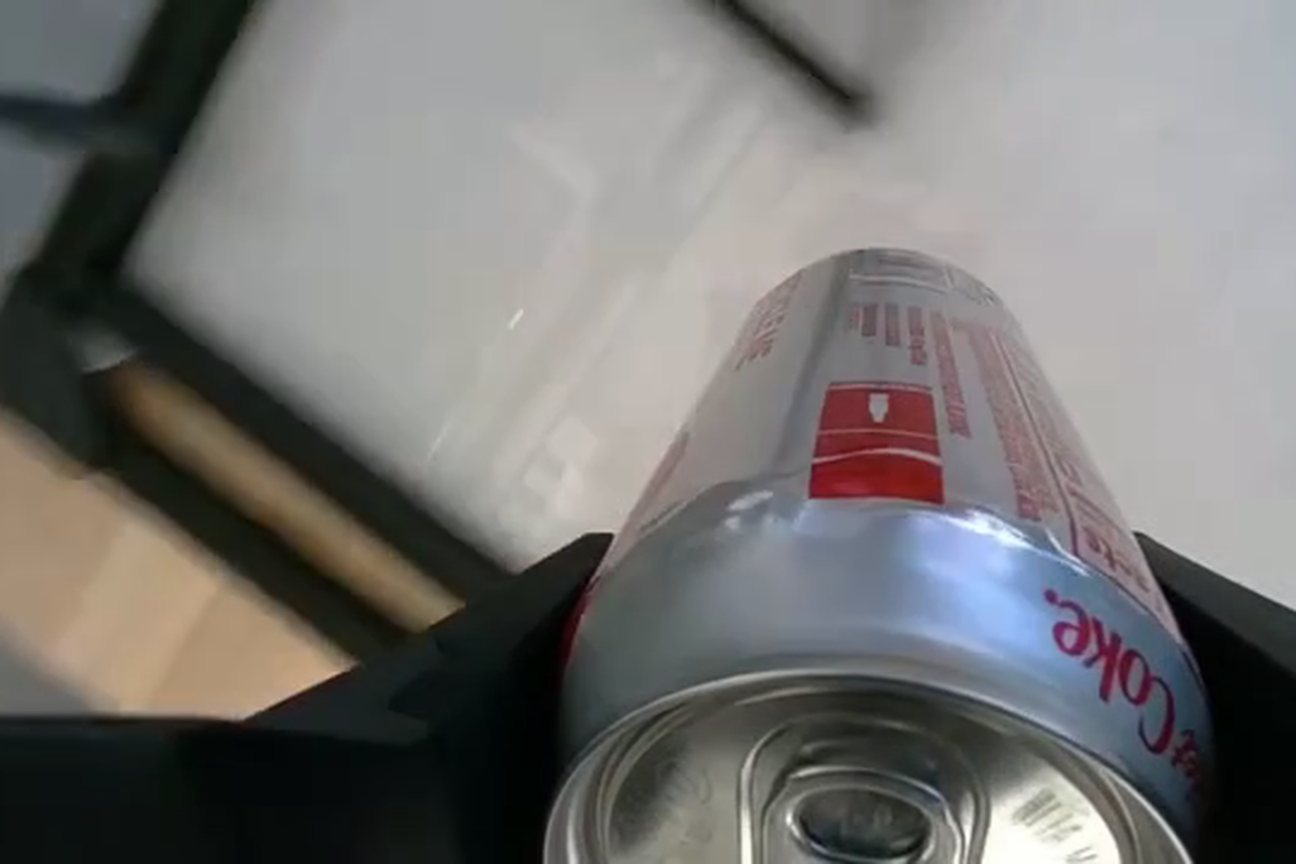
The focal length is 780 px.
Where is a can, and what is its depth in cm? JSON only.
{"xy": [882, 673], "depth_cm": 6.4}
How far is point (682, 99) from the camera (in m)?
0.276
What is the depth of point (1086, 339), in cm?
28.3
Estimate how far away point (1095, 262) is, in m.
0.276
